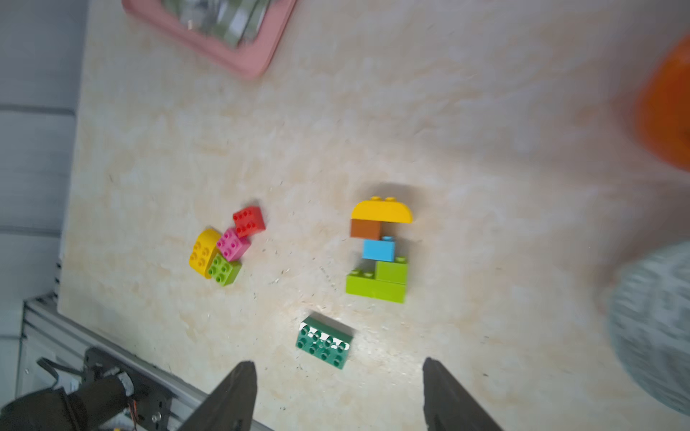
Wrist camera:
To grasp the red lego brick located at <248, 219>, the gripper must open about 3.9 centimeters.
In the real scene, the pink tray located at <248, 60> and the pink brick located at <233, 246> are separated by 23.8 centimeters, point to point.
